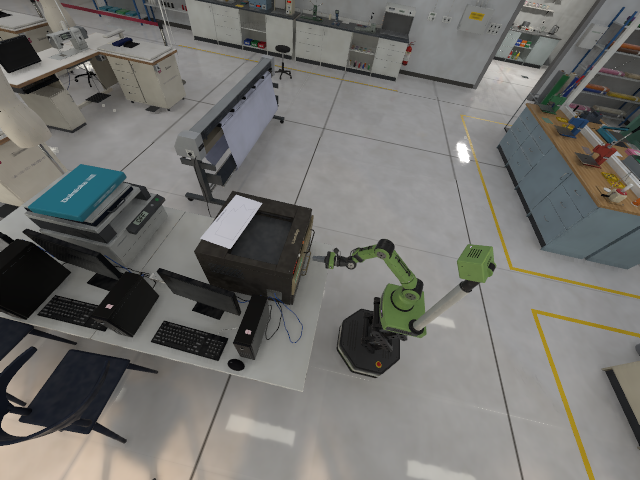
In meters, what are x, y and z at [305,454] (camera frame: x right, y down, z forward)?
(-0.107, 1.586, 1.865)

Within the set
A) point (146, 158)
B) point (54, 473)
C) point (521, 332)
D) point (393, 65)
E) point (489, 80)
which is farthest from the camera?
point (489, 80)

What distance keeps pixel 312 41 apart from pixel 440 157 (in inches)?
174.08

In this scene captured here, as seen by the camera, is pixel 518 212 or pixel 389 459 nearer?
pixel 389 459

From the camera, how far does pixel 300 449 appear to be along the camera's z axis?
6.166 feet

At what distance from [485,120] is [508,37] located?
5301mm

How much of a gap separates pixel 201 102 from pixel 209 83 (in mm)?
846

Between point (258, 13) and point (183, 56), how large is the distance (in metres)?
2.24

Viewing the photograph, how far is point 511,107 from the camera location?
6378 mm

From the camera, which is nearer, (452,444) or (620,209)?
(452,444)

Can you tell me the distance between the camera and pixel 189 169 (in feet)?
11.81

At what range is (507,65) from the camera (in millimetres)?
8600

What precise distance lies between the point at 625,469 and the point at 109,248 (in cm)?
423.6

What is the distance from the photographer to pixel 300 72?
6.18 meters

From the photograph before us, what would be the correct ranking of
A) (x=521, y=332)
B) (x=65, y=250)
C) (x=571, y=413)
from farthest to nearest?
1. (x=521, y=332)
2. (x=571, y=413)
3. (x=65, y=250)

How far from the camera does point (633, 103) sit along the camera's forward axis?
6437 millimetres

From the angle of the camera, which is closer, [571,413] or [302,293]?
[302,293]

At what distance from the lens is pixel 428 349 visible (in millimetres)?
2439

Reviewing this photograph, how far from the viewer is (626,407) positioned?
2.29 metres

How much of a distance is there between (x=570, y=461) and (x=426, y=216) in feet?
8.75

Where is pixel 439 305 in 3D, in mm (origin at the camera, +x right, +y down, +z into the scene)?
(571, 313, 1206)

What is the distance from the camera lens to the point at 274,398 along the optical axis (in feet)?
6.74

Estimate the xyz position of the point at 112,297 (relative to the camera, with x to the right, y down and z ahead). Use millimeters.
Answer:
(-1130, 313, 1374)
